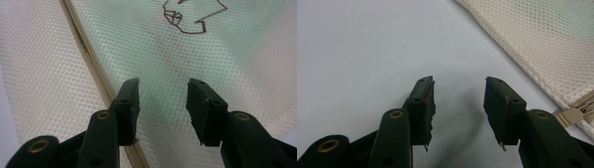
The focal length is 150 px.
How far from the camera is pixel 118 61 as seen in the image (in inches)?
5.91

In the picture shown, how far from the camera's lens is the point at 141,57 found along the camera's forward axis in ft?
0.50

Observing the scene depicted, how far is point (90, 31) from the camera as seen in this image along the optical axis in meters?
0.16

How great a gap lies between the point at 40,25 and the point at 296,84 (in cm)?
27.8

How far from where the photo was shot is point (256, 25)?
0.17 m

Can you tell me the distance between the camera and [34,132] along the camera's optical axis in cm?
13.5

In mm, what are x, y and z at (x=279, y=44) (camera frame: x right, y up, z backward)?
(145, 44, -167)

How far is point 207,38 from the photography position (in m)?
0.16

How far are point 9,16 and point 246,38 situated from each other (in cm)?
26.5

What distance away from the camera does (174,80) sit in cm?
14.7

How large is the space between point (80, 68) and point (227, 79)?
14.5 centimetres

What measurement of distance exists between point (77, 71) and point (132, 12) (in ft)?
0.30

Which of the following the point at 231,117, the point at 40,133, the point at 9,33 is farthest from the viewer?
the point at 9,33

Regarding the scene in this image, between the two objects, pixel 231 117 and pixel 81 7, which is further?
pixel 81 7

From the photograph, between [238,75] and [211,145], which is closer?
[211,145]

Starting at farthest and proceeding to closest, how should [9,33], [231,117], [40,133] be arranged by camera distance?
[9,33]
[40,133]
[231,117]

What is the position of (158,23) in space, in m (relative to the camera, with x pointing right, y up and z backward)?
(0.011, 0.065, -0.166)

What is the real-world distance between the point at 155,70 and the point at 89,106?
7.2 cm

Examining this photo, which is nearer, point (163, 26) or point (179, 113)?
point (179, 113)

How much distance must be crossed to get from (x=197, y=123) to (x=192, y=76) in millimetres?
73

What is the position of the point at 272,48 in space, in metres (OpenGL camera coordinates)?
(0.136, 0.039, -0.166)

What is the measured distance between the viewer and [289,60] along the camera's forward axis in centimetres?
16.3

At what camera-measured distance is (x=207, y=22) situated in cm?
16.4
